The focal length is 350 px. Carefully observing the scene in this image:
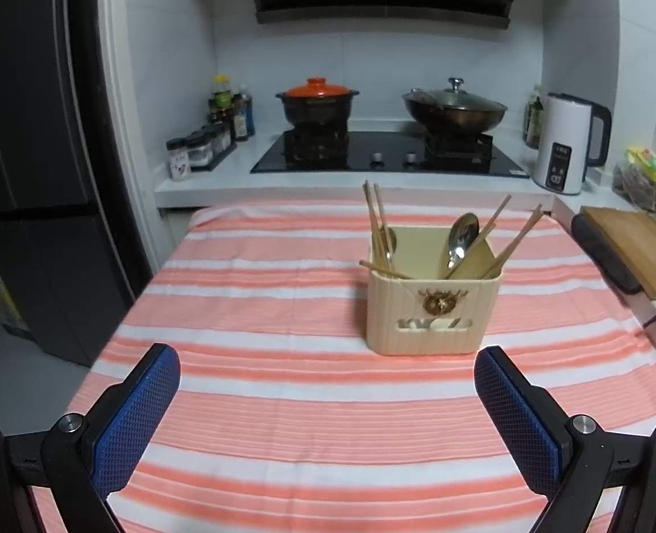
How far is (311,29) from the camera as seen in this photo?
106.0cm

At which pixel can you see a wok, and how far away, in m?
(454, 108), 0.814 m

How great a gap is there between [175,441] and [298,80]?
1.219 metres

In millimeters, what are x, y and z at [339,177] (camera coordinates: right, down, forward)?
(29, -215, 835)

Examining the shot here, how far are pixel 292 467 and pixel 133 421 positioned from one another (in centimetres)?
30.0

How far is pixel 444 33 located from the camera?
1.019m

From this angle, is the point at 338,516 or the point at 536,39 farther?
the point at 536,39

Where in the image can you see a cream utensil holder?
[434, 311]

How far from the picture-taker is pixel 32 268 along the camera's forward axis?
0.984m

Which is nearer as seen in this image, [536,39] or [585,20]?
[585,20]

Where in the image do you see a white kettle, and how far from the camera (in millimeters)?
(568, 143), 662 millimeters

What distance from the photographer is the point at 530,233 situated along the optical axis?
2.240 ft

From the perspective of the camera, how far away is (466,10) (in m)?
0.885

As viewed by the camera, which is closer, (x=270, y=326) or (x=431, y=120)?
(x=270, y=326)

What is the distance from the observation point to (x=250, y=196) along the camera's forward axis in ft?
2.668

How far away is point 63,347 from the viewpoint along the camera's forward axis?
1233 mm

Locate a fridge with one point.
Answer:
(25, 143)

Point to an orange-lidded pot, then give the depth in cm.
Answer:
[316,100], 90.0 cm

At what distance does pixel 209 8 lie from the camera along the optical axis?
38.67 inches

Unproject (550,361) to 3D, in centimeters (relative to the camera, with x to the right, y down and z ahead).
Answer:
(30.6, 13.6, 40.6)

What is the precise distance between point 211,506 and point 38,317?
4.771ft

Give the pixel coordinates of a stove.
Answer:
(384, 151)

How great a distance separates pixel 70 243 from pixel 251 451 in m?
0.932
